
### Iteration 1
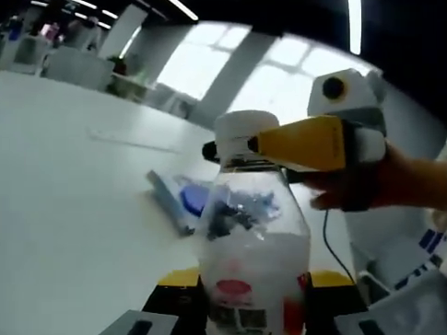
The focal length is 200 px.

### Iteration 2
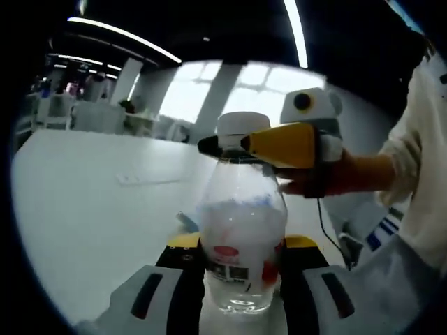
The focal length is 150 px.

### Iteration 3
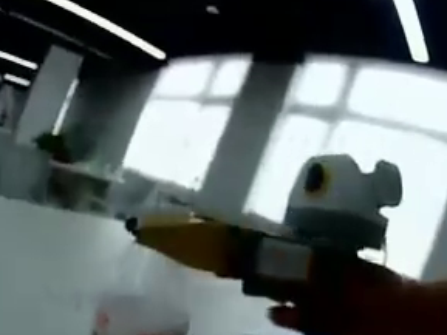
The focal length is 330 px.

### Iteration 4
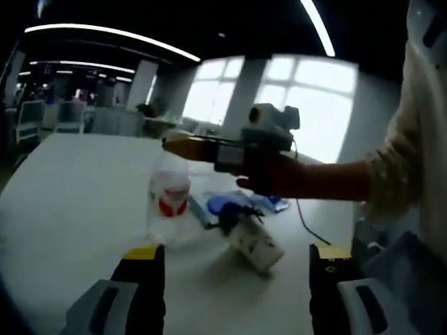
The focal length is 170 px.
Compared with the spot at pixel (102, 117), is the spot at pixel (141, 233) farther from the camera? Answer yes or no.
no
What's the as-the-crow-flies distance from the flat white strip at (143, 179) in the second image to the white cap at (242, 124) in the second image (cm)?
39.5
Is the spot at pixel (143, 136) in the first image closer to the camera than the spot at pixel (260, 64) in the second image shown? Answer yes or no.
yes
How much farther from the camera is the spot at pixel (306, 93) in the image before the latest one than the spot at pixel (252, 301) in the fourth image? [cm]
298.4
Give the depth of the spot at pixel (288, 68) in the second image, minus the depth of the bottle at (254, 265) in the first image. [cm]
220.0
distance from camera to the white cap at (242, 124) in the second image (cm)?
6.6
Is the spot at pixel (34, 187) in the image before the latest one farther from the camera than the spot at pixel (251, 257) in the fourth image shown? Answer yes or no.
yes
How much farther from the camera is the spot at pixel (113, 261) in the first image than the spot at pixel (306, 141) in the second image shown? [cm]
7.0
